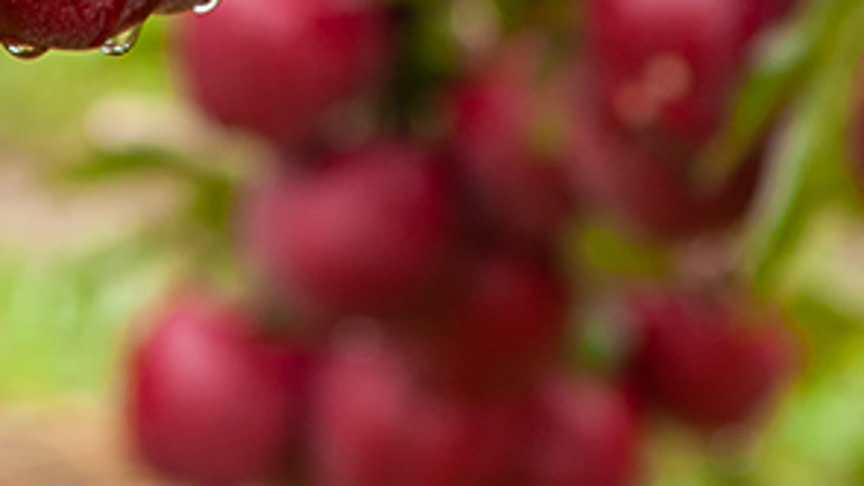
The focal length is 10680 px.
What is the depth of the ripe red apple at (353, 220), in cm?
269.8
